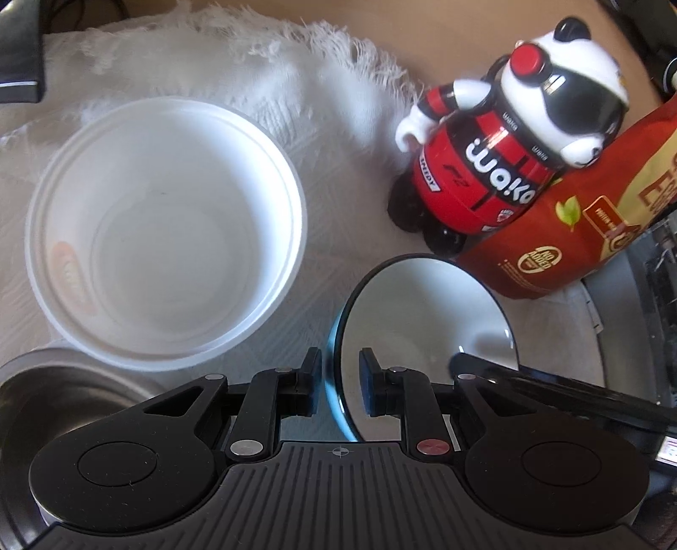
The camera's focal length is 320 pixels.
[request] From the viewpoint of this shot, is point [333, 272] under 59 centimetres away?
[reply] Yes.
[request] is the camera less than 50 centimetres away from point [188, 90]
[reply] Yes.
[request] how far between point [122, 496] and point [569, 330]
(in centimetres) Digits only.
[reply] 48.1
